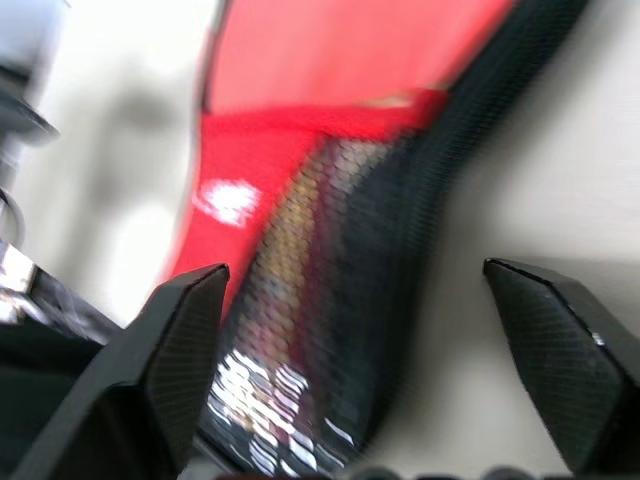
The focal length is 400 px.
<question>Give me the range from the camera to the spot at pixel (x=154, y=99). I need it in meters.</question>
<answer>It's about 0.27 meters away.</answer>
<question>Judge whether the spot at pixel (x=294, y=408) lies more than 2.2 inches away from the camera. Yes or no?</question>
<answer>yes</answer>
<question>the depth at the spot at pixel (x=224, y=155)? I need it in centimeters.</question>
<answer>Somewhere near 16 centimeters.</answer>
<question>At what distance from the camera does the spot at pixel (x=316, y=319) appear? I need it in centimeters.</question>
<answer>About 11 centimeters from the camera.</answer>
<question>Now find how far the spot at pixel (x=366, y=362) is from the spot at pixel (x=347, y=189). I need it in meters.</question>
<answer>Looks like 0.05 meters.</answer>
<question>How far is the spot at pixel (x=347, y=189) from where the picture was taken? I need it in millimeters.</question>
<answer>Close to 114 millimeters.</answer>
